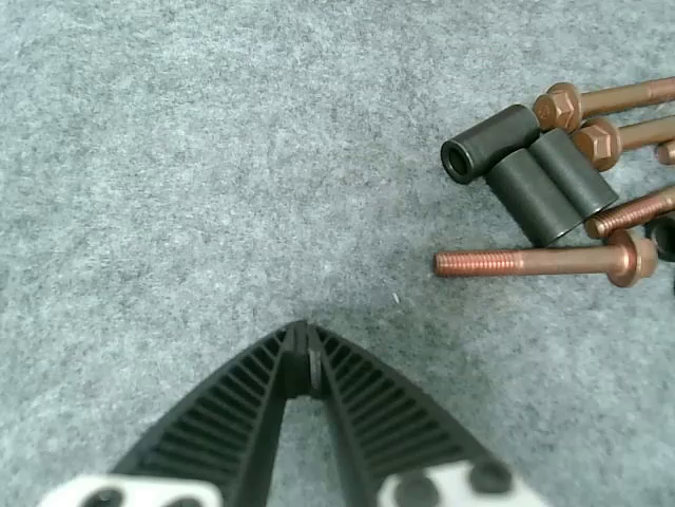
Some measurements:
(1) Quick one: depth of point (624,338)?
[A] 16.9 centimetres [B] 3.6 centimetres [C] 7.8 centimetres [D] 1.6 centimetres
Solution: [A]
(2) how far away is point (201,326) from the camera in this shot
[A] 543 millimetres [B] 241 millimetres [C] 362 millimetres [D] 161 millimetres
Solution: [D]
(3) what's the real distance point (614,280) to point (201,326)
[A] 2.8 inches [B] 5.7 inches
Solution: [B]
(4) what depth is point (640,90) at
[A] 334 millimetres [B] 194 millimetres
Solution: [B]
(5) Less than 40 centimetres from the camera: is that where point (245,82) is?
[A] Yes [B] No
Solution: [A]
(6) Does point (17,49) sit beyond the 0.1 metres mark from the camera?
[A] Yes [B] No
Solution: [A]
